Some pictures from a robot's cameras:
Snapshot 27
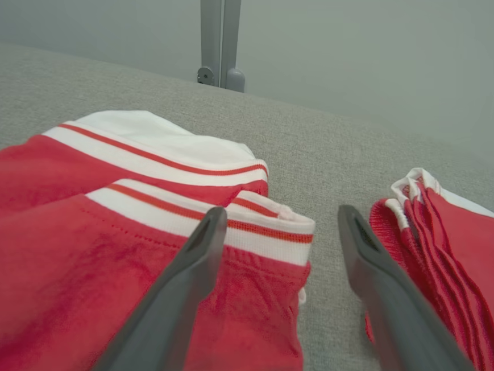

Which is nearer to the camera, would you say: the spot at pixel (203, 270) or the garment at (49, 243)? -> the spot at pixel (203, 270)
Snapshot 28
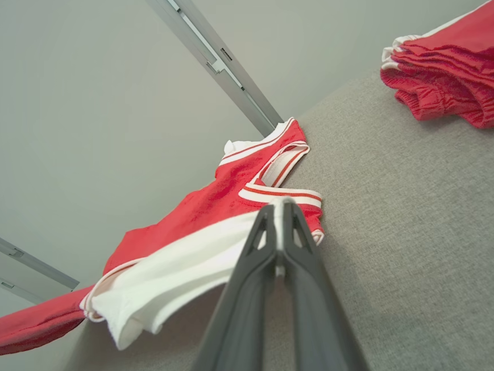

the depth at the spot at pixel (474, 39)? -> approximately 19.0 cm
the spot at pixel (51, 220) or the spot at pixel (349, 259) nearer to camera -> the spot at pixel (349, 259)
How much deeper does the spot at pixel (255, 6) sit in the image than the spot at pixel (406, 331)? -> approximately 50.0 cm
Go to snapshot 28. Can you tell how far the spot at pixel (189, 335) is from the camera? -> approximately 24.9 cm
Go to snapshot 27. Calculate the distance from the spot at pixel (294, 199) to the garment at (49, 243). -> approximately 15.9 cm
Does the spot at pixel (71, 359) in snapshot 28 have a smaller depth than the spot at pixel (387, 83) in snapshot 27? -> yes
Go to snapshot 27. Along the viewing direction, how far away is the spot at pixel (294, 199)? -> approximately 22.1 cm
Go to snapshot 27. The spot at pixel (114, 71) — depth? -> approximately 33.0 cm
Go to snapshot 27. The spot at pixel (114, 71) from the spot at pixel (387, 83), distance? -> approximately 52.6 cm
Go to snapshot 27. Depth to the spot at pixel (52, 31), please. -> approximately 60.6 cm
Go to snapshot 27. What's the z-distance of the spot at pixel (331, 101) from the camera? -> approximately 63.5 cm
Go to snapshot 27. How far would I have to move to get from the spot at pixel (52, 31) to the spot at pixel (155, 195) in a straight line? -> approximately 68.5 cm
